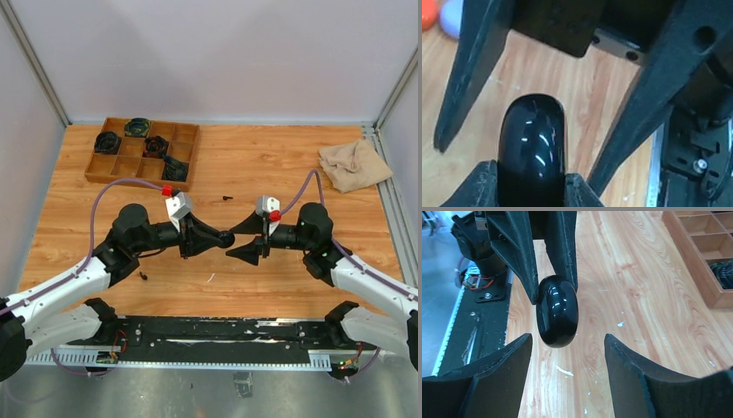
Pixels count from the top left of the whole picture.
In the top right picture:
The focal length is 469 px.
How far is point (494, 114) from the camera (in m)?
0.432
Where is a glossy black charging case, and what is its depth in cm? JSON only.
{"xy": [533, 149], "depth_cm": 13.6}
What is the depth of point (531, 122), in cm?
14.2
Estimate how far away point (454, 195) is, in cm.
11.4
